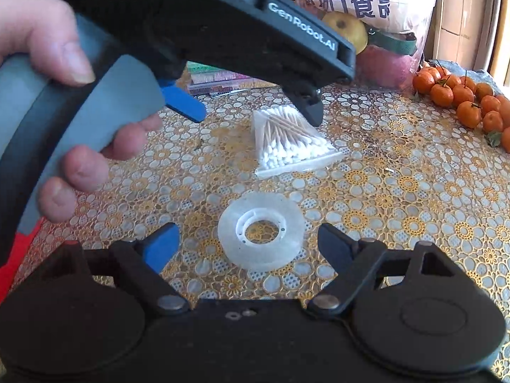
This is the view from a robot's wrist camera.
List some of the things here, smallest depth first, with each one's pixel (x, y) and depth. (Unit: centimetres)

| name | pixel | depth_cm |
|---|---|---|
| clear tape roll | [277, 209] | 18.8 |
| yellow apple | [347, 25] | 28.2 |

